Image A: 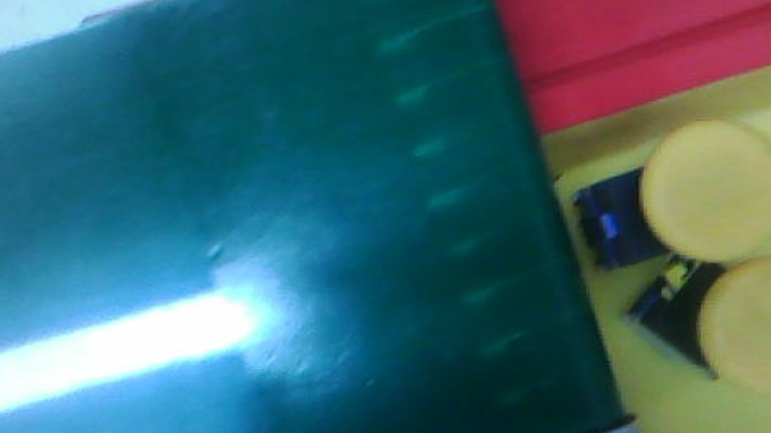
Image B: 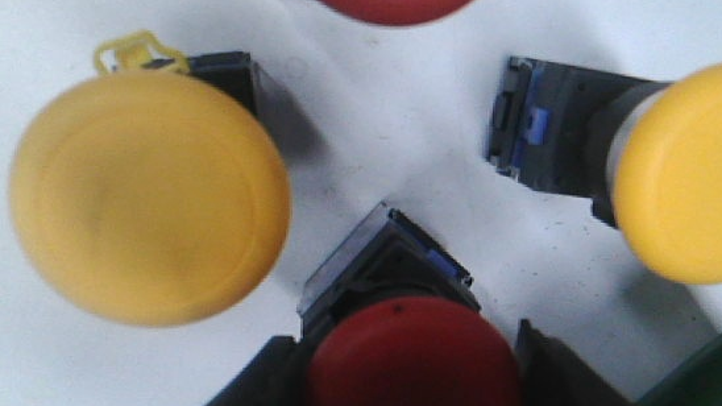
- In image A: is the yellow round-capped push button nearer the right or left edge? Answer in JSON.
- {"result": "right"}
